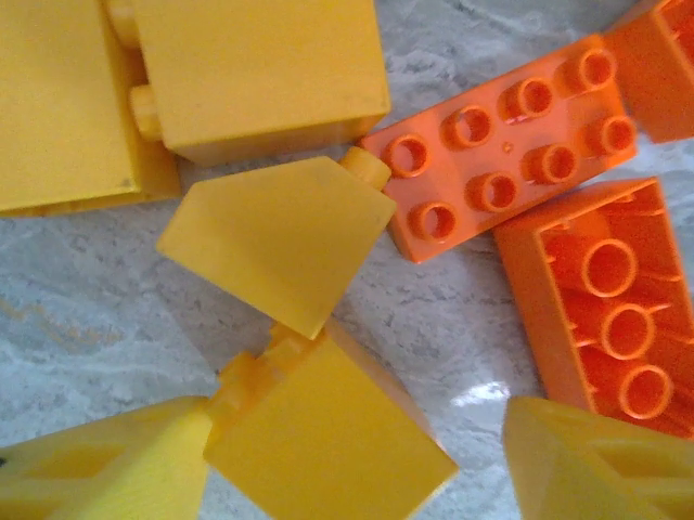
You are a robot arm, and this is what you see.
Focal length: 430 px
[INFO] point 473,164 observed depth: 9.8 cm
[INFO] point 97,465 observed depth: 7.2 cm
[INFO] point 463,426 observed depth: 11.7 cm
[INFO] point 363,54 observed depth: 7.1 cm
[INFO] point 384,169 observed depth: 8.4 cm
